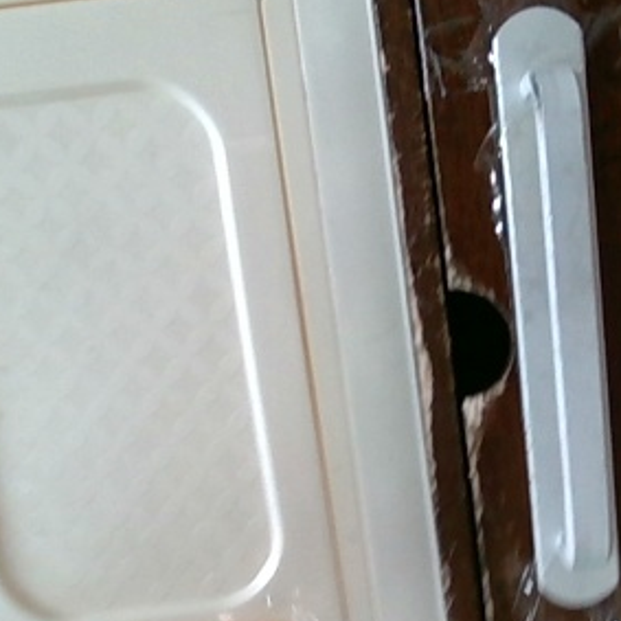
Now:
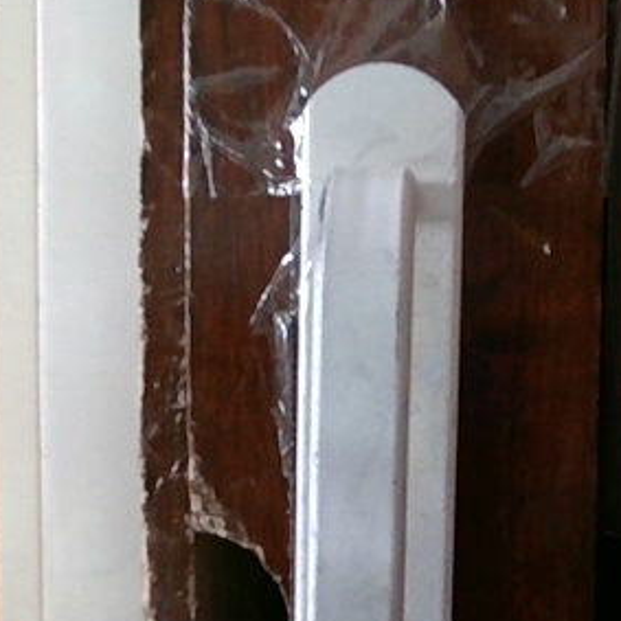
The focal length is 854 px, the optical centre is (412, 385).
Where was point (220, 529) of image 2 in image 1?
[466, 287]
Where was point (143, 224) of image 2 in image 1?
[390, 117]
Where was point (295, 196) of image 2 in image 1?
[491, 89]
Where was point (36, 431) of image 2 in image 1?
[325, 257]
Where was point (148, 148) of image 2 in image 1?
[388, 70]
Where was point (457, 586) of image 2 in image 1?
[605, 300]
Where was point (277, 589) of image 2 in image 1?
[500, 321]
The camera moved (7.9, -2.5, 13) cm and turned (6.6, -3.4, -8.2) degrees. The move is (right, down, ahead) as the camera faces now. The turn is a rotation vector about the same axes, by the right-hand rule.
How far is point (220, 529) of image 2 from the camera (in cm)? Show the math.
In image 1: (466, 287)
Lens distortion: small
Without the rotation = (466, 287) rotated by (-6.6, 3.4, 8.2) degrees = (523, 398)
Disparity in x = 523 - 220 = 303 px
Pixels from centre = 523 - 412 = 111 px
Depth = (focal length × move right - pixels from centre × move ahead) / disparity = (854 × 7.9 - 111 × 13) / 303 = (6746.6 - 1443) / 303 = 5303.6 / 303 = 17.5 cm
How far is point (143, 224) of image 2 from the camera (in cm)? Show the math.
In image 1: (390, 117)
Lens distortion: small
Without the rotation = (390, 117) rotated by (-6.6, 3.4, 8.2) degrees = (471, 224)
Disparity in x = 471 - 143 = 328 px
Pixels from centre = 471 - 412 = 59 px
Depth = (focal length × move right - pixels from centre × move ahead) / disparity = (854 × 7.9 - 59 × 13) / 328 = (6746.6 - 767) / 328 = 5979.6 / 328 = 18.2 cm
